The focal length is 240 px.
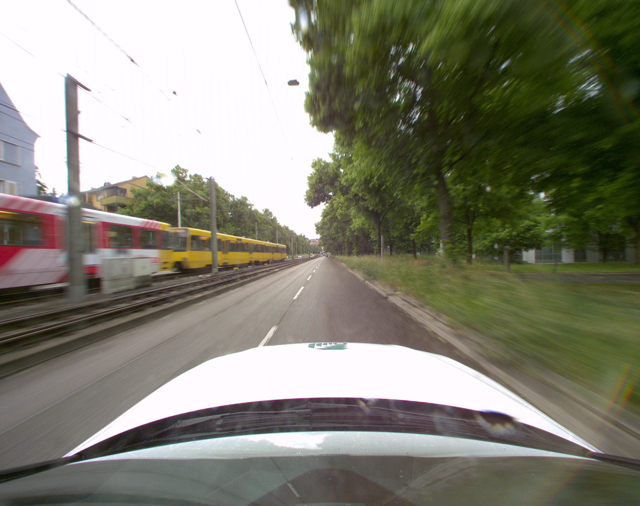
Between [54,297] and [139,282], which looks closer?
[54,297]

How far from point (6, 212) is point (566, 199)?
2257cm

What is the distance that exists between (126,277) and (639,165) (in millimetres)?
18715

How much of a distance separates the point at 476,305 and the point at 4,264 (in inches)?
519

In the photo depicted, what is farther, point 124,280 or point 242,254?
point 242,254

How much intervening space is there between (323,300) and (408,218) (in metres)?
19.6

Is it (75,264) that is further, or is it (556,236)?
(556,236)

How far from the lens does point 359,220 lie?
20574mm

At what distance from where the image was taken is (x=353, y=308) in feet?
21.6

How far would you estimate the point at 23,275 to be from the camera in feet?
26.3

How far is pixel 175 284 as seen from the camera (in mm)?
12039

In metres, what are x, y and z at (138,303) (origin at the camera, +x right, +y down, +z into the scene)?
(-5.99, 1.63, 7.70)

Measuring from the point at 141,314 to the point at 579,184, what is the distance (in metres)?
15.7

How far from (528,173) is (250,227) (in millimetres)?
64089

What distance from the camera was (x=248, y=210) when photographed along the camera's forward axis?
6227 centimetres

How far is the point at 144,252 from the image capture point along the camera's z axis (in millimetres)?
13189

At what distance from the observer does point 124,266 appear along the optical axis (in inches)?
395

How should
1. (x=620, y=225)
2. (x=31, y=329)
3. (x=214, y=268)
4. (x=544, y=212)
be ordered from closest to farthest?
(x=31, y=329)
(x=544, y=212)
(x=214, y=268)
(x=620, y=225)

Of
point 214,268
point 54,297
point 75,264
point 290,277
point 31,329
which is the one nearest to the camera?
point 31,329

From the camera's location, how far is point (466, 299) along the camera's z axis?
444 centimetres

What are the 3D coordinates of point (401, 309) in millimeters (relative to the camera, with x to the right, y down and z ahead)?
(2053, 1521, 6400)

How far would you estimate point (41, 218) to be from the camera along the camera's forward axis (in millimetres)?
10366

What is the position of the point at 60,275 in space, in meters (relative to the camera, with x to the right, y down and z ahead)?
(-10.06, 0.91, 9.12)
